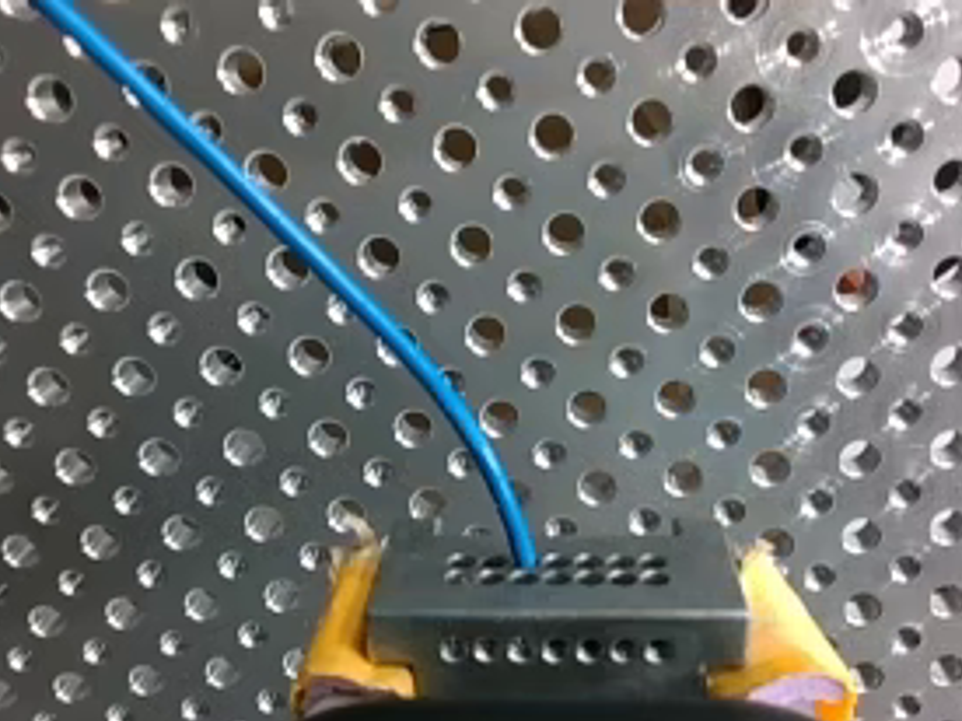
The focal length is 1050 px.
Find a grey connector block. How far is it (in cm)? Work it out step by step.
Position in the image: (613, 621)
Edge pixels: (368, 614), (746, 609)
Span in pixels = √((746 - 368)² + (614 - 609)²) = 378 px
Real span ≈ 4.0 cm
Distance = focal length × real span / span in pixels = 1050 × 4.0 / 378 = 11.1 cm
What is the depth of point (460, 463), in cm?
24.4
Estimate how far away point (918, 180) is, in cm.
21.6
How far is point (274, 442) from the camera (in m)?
0.24
